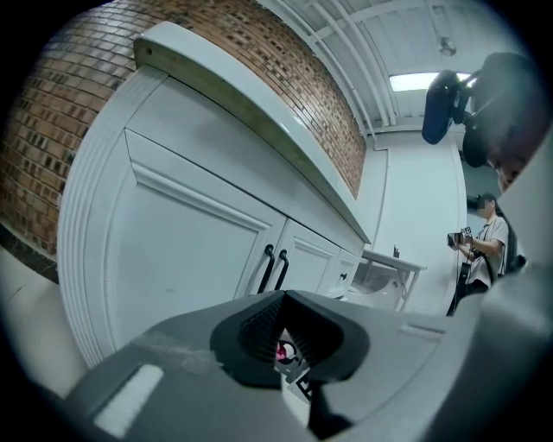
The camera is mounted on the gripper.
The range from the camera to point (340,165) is 1231 mm.
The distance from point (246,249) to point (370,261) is 1557 mm.
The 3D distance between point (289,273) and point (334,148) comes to 1296 mm.
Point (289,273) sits 293 mm from the camera.
